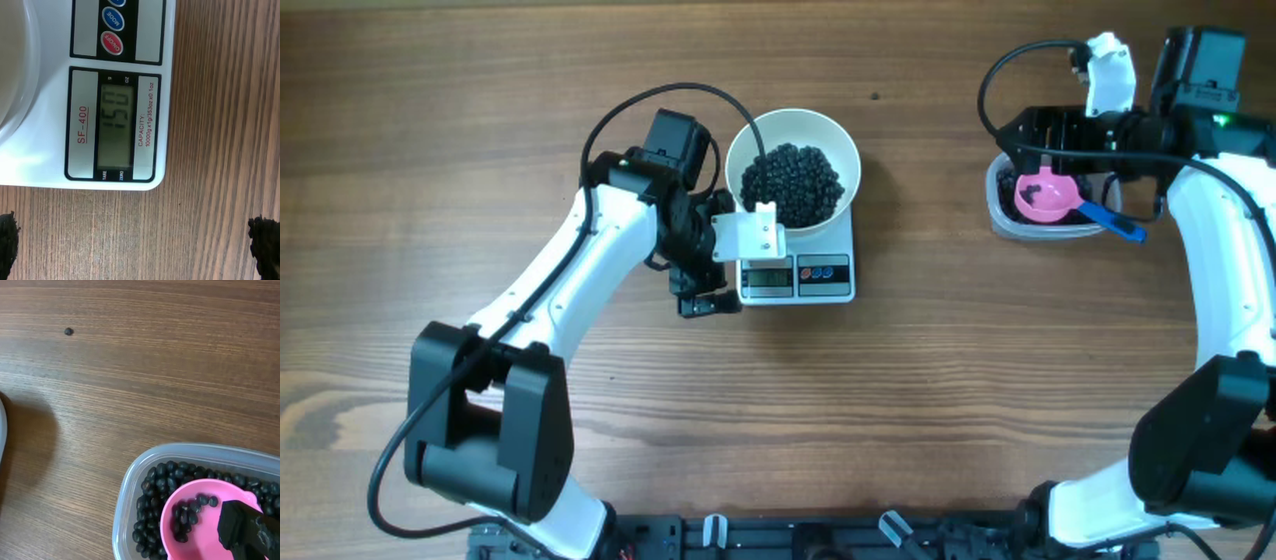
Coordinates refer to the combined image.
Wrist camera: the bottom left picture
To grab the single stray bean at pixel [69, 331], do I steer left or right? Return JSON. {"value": "left"}
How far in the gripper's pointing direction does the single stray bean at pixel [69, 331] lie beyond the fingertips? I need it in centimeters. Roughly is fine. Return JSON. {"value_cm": 28}
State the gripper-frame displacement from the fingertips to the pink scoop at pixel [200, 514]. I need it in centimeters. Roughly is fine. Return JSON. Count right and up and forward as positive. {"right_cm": 8, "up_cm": -9, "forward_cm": 9}
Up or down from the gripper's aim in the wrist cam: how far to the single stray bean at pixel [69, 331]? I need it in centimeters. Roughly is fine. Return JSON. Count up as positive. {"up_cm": 4}
